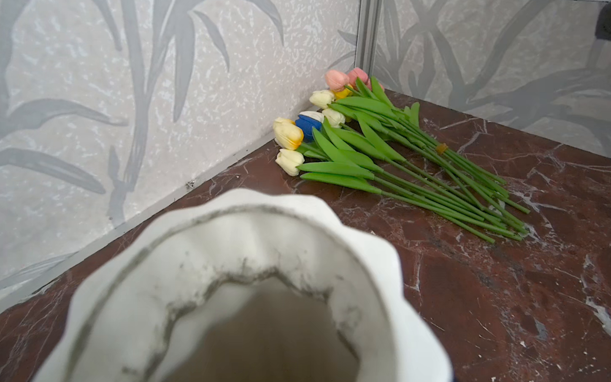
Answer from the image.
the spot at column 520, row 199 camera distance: 41.8 cm
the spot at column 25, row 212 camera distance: 30.2 cm
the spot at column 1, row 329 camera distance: 27.8 cm
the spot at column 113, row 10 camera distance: 28.4 cm
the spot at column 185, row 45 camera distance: 36.5 cm
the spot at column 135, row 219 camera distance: 40.5 cm
